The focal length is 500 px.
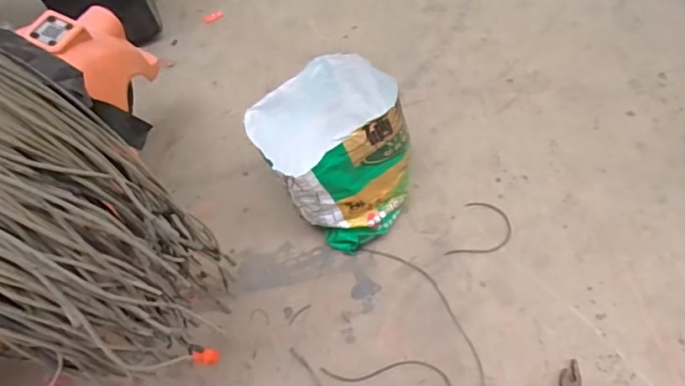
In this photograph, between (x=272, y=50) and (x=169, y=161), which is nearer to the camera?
(x=169, y=161)

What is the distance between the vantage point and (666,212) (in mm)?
900

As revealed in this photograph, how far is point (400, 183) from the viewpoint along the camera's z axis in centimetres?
84.0

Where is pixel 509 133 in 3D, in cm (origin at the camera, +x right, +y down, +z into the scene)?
(34.4, -12.3, 102.7)

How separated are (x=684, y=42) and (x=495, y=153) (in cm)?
54.3

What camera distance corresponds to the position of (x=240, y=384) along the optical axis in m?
0.804

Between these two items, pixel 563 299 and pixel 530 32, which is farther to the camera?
pixel 530 32

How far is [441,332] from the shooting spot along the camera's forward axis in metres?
0.824

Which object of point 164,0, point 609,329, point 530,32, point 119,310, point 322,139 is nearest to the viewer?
point 119,310

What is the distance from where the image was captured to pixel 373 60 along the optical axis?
113.6cm

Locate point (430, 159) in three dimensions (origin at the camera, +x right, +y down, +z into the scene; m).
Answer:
(0.175, -0.068, 0.998)

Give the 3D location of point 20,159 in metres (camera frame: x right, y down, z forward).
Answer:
(-0.252, -0.026, 0.391)

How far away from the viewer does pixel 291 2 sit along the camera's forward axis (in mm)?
1257

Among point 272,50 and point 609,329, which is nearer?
point 609,329

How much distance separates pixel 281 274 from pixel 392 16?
0.690 m

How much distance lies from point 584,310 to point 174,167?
811mm

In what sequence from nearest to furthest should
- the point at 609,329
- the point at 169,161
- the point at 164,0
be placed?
the point at 609,329 < the point at 169,161 < the point at 164,0

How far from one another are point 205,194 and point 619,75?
922mm

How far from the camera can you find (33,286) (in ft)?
1.313

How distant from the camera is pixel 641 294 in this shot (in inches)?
33.07

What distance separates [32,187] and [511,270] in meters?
0.727

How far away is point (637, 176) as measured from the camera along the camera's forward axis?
966 mm

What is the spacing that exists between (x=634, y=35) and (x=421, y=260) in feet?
2.521
